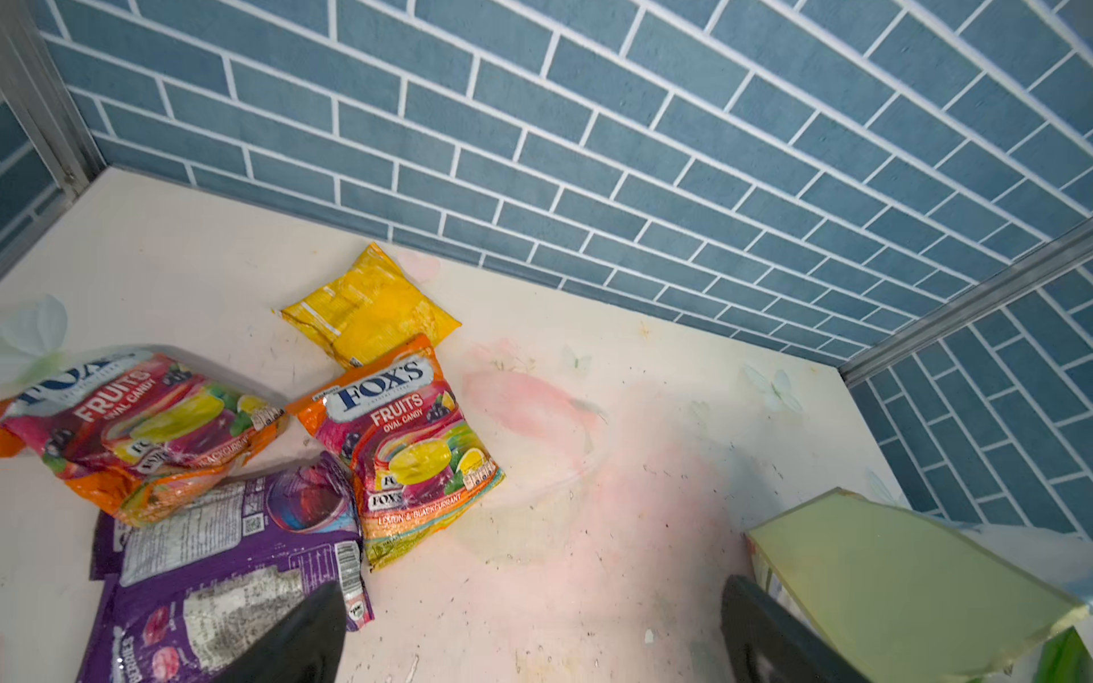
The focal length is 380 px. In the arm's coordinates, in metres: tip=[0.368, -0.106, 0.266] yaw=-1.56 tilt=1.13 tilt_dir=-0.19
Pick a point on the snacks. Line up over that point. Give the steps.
Snacks: pixel (407, 437)
Spot straight below the gripper: (394, 649)
Gap right in the image ≈ -0.023 m (as if seen from straight overhead; perspective puts the point's pixel right of the landing spot)
Gap up in the image ≈ 0.135 m
Image right, in the arm's axes = (cos(yaw), sin(yaw)) = (cos(-1.56), sin(-1.56)) = (0.011, -1.000)
Image up, in the arm's axes = (-sin(yaw), cos(yaw)) = (1.000, 0.011)
Move = gap right · image right + gap up · image up = -0.023 · (0.011, -1.000) + 0.135 · (1.000, 0.011) = (0.135, 0.024) m
New position = tip + move = (0.368, -0.106) + (0.135, 0.024) = (0.503, -0.082) m
Distance to move = √(0.135² + 0.024²) = 0.137 m
Lined up before moving (within 0.02 m)? 0.137 ≥ 0.02, so no
